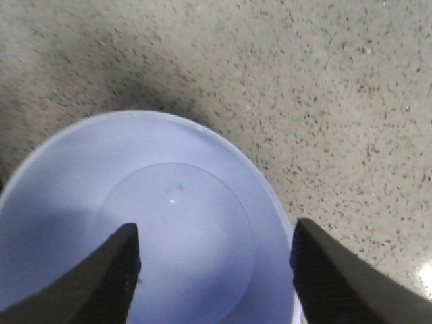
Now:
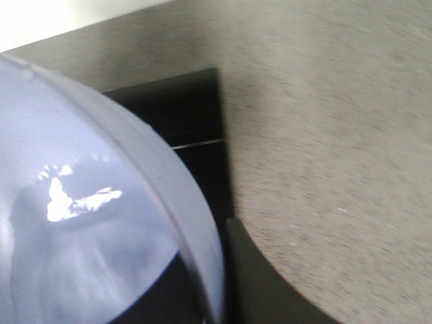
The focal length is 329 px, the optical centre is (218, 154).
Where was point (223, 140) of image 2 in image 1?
out of view
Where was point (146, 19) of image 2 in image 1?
out of view
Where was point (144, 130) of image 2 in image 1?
moved
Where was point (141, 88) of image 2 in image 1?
out of view
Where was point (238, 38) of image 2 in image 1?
out of view
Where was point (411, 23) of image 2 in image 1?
out of view
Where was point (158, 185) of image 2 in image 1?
moved
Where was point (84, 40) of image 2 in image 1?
out of view
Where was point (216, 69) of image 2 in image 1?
out of view
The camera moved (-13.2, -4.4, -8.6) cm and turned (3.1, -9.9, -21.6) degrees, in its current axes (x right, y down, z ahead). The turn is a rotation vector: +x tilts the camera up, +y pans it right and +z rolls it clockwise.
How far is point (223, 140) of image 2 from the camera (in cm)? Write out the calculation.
Match in image 1: out of view, so can't triangulate
Depth by eye ≈ 36.9 cm
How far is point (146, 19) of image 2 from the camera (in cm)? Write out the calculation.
Match in image 1: out of view, so can't triangulate
Depth by eye ≈ 44.1 cm
